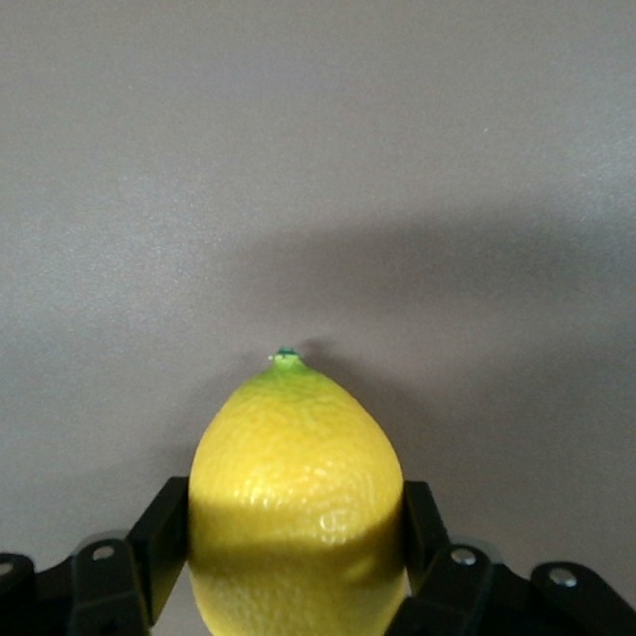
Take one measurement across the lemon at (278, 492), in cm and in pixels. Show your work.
True span ≈ 5.7 cm
Endpoints: (190, 492), (400, 492)
Apparent span = 400 - 190 = 210 px
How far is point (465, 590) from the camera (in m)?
0.098
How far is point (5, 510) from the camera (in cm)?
18.4
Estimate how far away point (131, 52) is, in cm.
16.8
